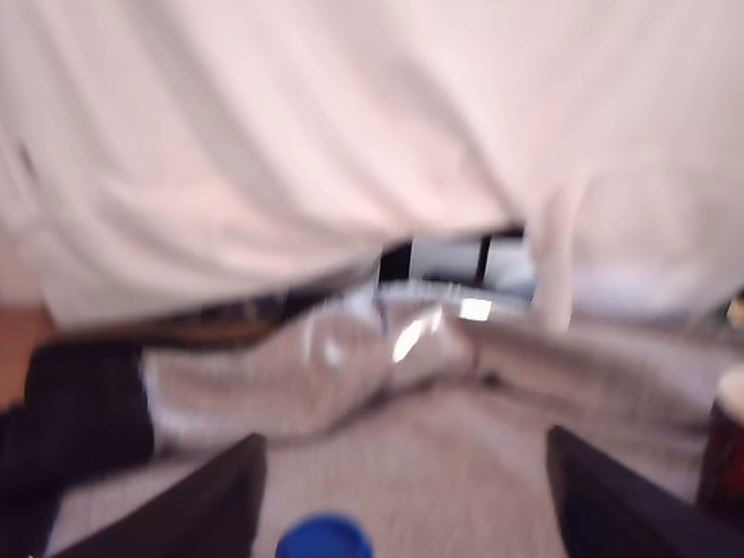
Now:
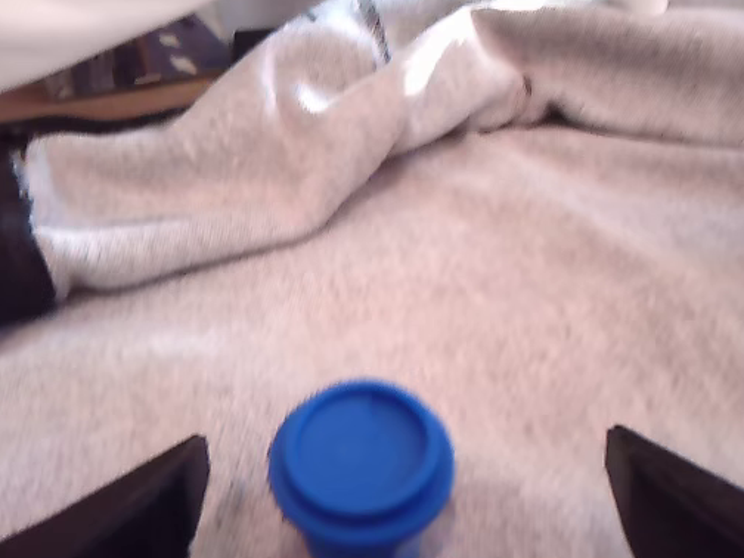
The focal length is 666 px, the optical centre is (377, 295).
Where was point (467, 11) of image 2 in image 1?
[441, 308]
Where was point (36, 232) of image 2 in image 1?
[152, 412]
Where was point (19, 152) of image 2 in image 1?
[137, 358]
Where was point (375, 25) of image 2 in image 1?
[381, 311]
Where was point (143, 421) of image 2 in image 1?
hidden
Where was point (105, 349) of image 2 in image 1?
hidden
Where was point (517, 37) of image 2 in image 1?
[472, 330]
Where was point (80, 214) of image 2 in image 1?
[174, 405]
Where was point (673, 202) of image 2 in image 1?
hidden
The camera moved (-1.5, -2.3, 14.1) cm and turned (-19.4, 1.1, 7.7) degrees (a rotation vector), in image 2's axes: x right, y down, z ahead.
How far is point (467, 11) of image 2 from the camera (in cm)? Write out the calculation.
Same point in image 1: (441, 308)
Lens distortion: small
Corrected for the turn = (441, 308) rotated by (19.4, -1.1, -7.7) degrees = (417, 67)
Parallax in y = 67 - 11 = 56 px
Pixels from centre = 67 - 295 = -228 px
Depth = (focal length · move down - pixels from centre · move ahead) / parallax = (666 · (-2.3) - (-228) · 14.1) / 56 = (-1531.8 - (-3214.8)) / 56 = 1683 / 56 = 30.1 cm
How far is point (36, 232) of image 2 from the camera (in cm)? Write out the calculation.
Same point in image 1: (152, 412)
Lens distortion: small
Corrected for the turn = (152, 412) rotated by (19.4, -1.1, -7.7) degrees = (142, 215)
Parallax in x = 142 - 36 = 106 px
Pixels from centre = 142 - 377 = -235 px
Depth = (focal length · move right - pixels from centre · move ahead) / parallax = (666 · (-1.5) - (-235) · 14.1) / 106 = (-999 - (-3313.5)) / 106 = 2314.5 / 106 = 21.8 cm
